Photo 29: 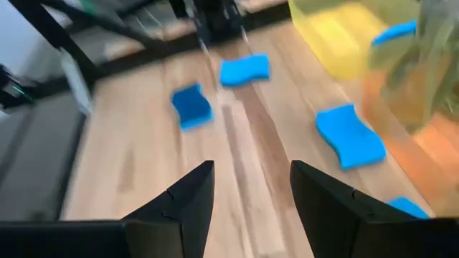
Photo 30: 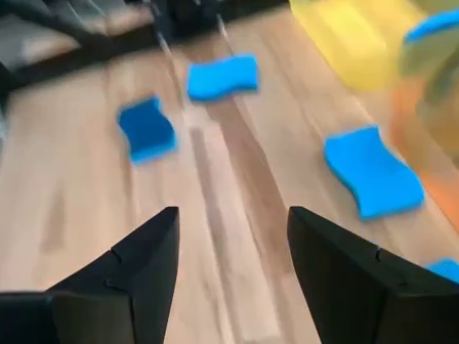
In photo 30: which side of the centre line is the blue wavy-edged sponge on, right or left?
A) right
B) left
A
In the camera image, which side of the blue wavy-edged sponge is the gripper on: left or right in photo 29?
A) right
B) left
B
